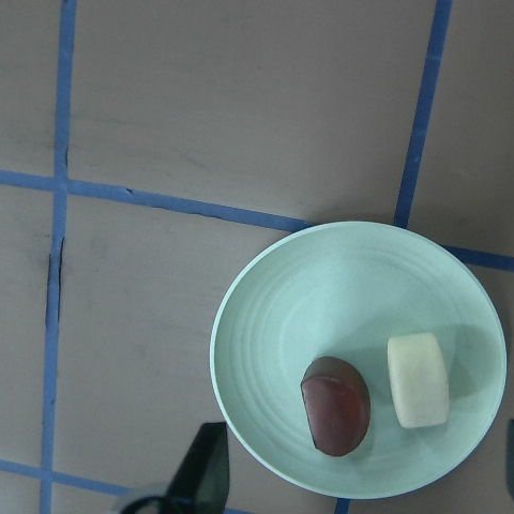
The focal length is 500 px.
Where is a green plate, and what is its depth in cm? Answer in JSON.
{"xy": [338, 288], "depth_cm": 34.9}
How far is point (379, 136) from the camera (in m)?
0.33
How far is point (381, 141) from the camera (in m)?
0.33
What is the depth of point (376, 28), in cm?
31.4
